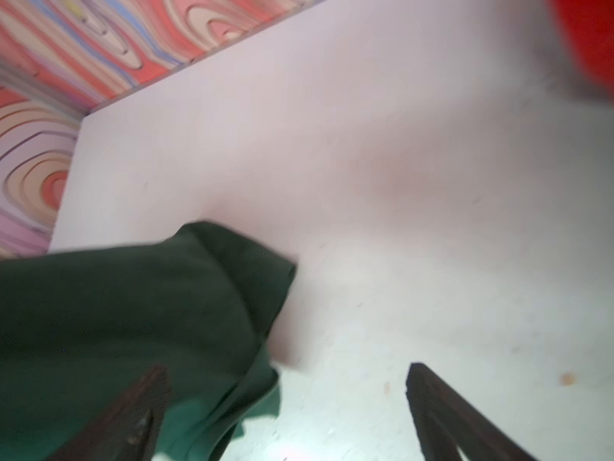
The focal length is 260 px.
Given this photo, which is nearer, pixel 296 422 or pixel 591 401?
pixel 591 401

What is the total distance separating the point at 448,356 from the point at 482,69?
8.95 inches

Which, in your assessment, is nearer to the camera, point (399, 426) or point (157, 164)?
point (399, 426)

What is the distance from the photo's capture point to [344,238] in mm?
255

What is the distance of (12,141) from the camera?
1.682 feet

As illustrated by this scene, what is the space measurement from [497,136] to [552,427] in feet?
0.626

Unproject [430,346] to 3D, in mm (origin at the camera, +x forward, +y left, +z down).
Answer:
(208, -94, 84)

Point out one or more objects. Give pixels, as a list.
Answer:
- green shirt (90, 311)

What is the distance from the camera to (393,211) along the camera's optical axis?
0.242m

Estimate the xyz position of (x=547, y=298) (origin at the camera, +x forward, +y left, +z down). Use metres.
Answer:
(0.188, -0.161, 0.043)

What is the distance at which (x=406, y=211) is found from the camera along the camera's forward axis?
9.35 inches

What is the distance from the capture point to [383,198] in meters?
0.248

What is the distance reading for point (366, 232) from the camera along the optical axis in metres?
0.248

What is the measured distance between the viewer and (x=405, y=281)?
22.5 centimetres

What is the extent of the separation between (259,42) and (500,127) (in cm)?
32.7

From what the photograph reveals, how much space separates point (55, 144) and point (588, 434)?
938 millimetres

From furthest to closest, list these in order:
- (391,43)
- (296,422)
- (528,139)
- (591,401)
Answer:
(391,43) → (296,422) → (528,139) → (591,401)

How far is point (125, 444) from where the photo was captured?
6.7 cm
